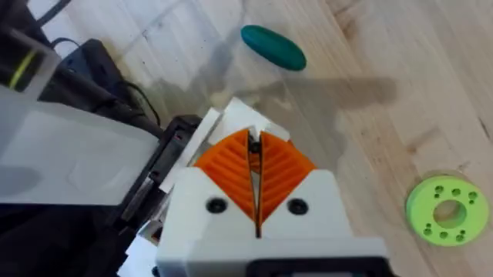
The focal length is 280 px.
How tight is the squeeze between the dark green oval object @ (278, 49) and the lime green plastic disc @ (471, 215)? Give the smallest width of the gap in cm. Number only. 20.4
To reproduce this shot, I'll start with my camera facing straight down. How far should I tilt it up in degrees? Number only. 13
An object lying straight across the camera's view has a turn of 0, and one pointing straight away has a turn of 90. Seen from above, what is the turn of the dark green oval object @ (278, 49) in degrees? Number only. 27
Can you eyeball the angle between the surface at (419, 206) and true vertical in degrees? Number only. 87
